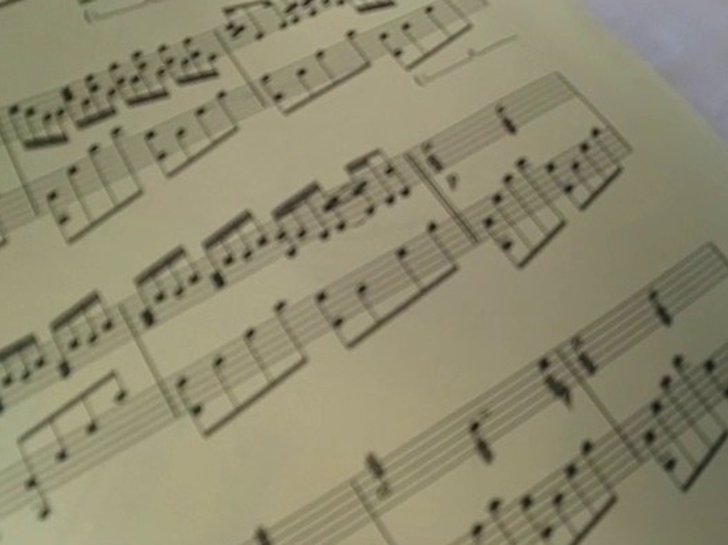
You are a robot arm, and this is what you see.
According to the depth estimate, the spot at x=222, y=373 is 112 millimetres from the camera.
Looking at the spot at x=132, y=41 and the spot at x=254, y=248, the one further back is the spot at x=132, y=41.
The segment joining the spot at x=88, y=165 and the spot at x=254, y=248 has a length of 39 millimetres.
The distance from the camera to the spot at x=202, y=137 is 132 millimetres.
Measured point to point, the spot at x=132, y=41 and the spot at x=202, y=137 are 33 millimetres apart.
